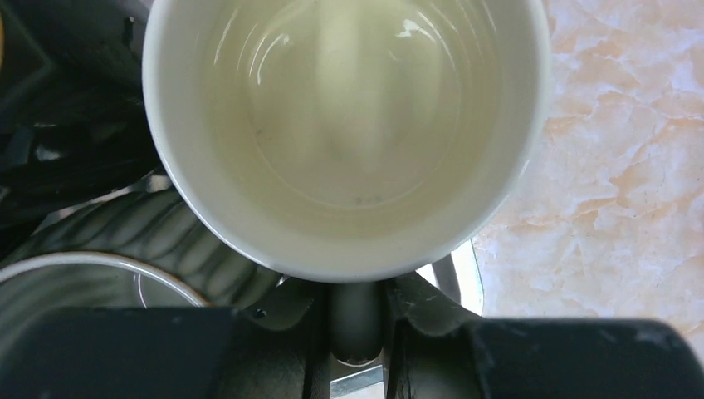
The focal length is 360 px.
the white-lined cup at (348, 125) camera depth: 129 mm
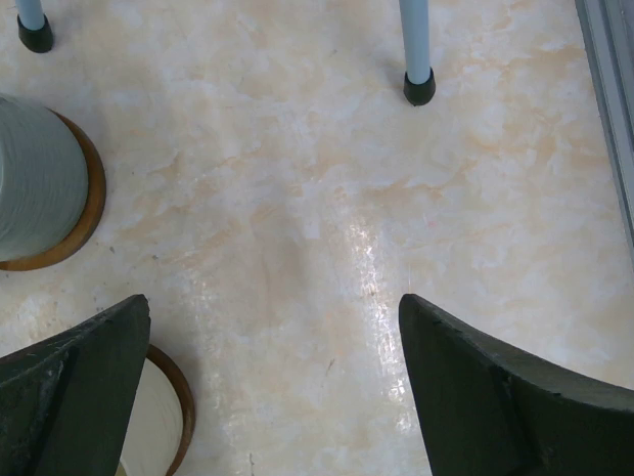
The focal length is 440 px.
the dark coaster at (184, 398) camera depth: 286 mm
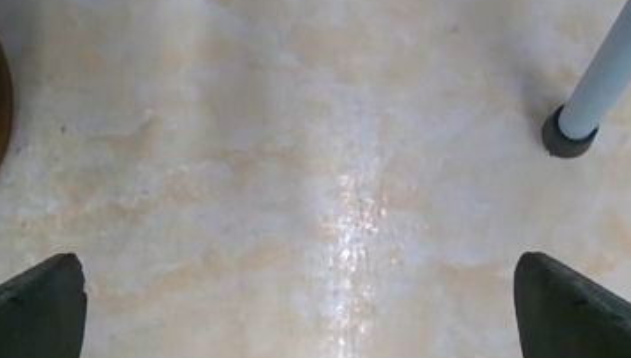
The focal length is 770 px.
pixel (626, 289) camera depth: 325 mm
